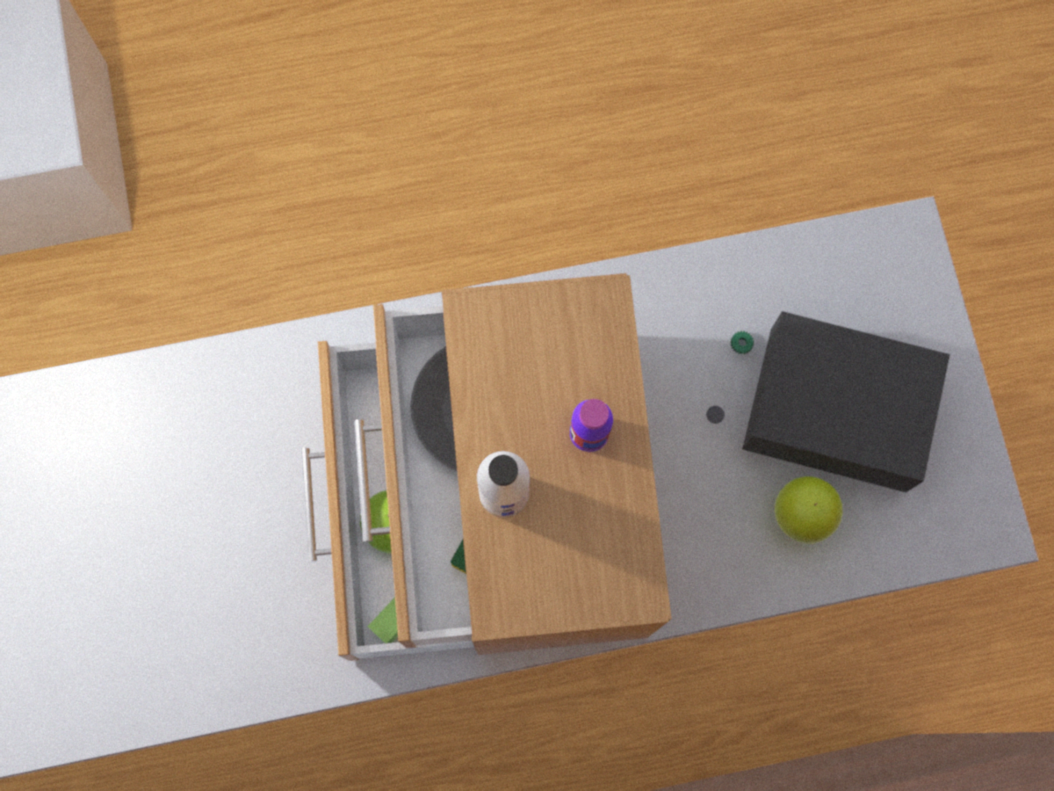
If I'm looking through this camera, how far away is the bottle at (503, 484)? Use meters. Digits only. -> 1.44
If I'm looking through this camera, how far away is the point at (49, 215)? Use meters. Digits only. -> 2.66
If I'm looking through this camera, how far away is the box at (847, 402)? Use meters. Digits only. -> 1.79
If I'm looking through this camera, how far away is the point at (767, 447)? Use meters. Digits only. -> 1.81
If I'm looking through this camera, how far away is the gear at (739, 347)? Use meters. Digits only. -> 1.88
